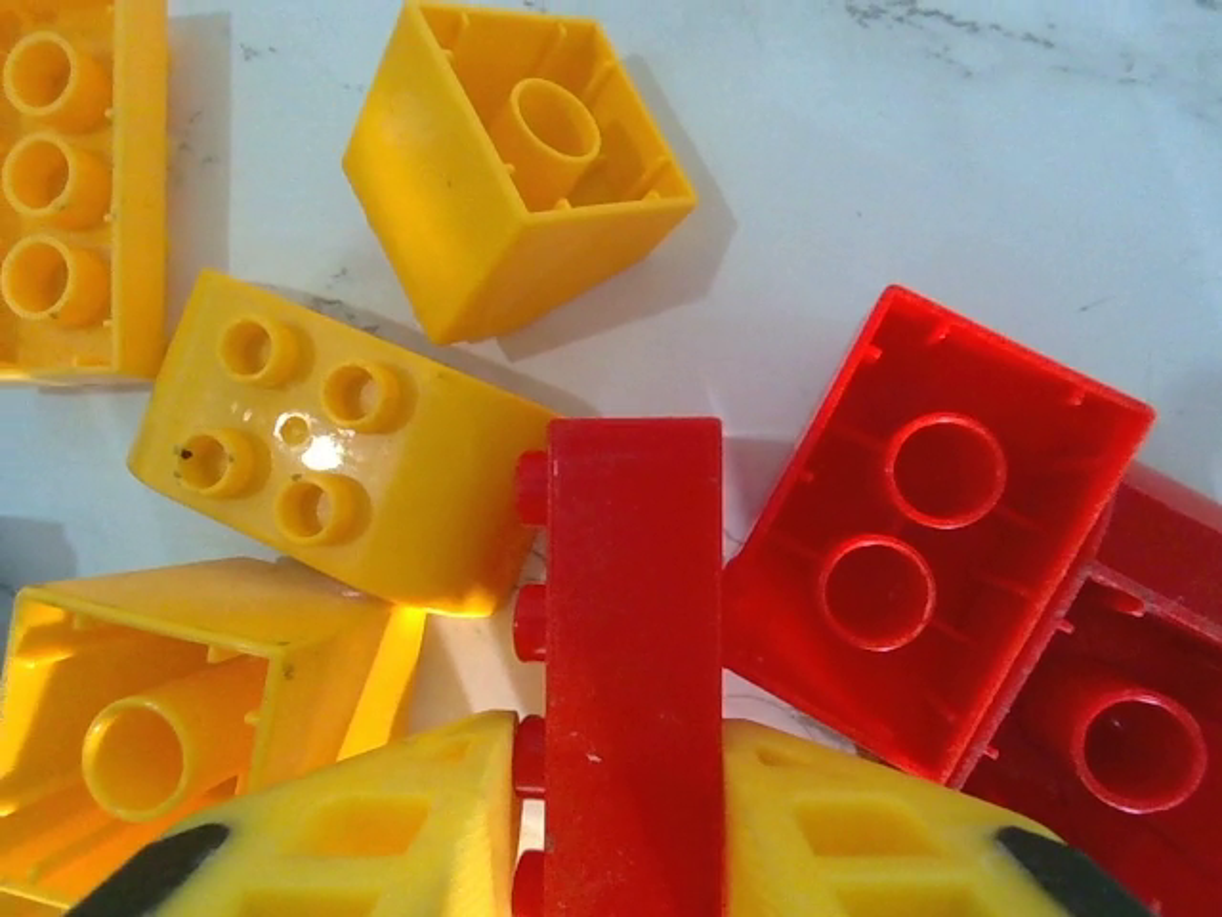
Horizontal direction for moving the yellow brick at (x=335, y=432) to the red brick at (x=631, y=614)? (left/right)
right
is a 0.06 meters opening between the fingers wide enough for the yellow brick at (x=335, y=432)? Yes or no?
Yes.
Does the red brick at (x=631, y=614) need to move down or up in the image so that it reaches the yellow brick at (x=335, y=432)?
up
